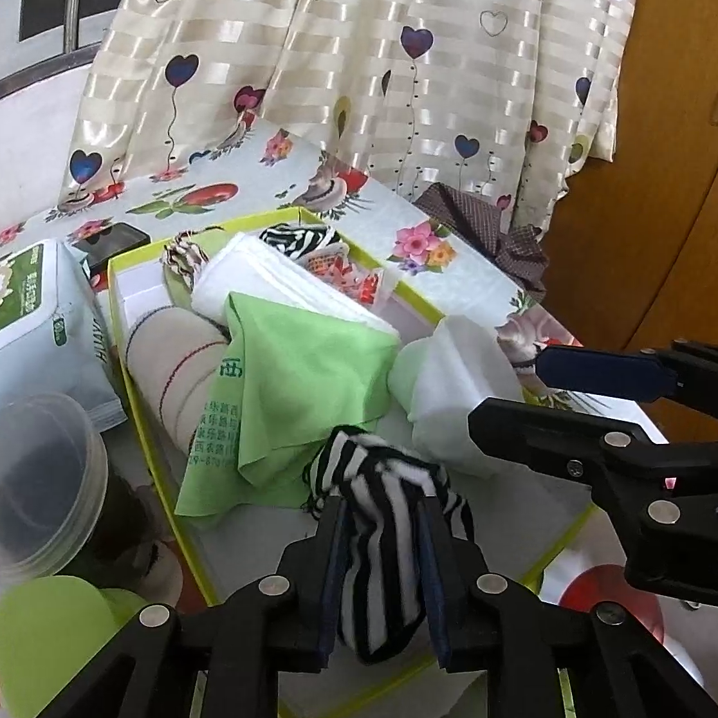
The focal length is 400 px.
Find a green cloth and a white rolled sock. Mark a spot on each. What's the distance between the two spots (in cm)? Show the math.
Green cloth: at (303, 376), depth ≈ 16.1 cm
White rolled sock: at (458, 389), depth ≈ 13.7 cm
Difference in the image plane ≈ 5.9 cm
Depth difference = 16.1 − 13.7 = 2.4 cm
Distance = √(difference in the image plane² + depth difference²) = √(5.9² + 2.4²) = 6.4 cm
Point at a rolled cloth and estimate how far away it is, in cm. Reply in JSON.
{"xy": [168, 363], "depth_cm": 13.8}
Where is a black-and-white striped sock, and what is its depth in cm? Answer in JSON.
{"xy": [387, 543], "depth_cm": 11.5}
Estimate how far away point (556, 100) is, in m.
0.529
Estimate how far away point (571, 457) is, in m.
0.091
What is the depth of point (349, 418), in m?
0.172
